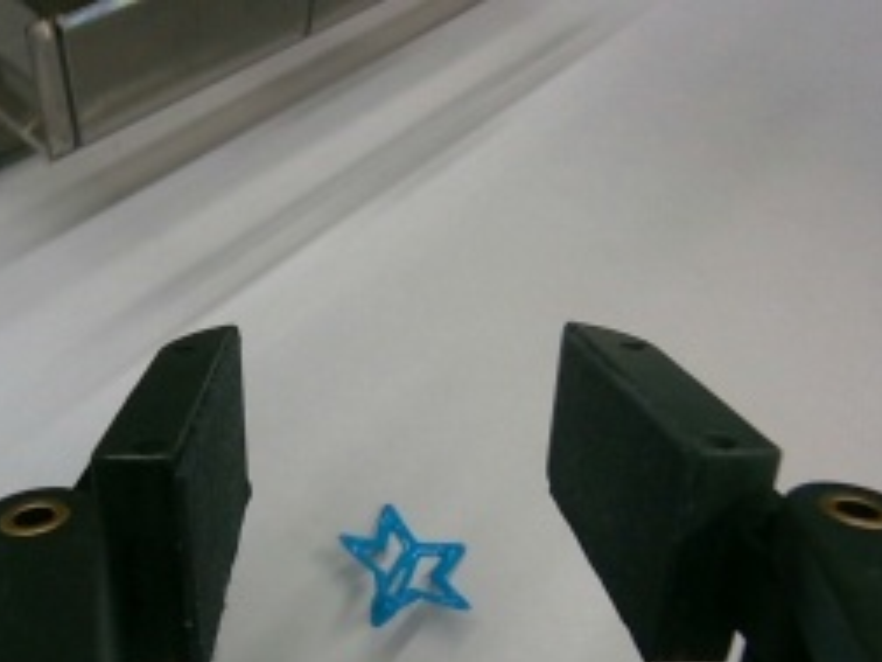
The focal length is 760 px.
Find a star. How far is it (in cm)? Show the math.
Location: (407, 569)
Edges: (366, 568), (463, 552)
Apparent size = √((463 − 366)² + (568 − 552)²) = 98 px
Actual size ≈ 2.2 cm
Distance = focal length × actual size ÷ apparent size = 760 × 2.2 ÷ 98 = 17.1 cm
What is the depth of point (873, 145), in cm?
28.7
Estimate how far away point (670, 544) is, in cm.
7.7
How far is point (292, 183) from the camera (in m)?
0.23
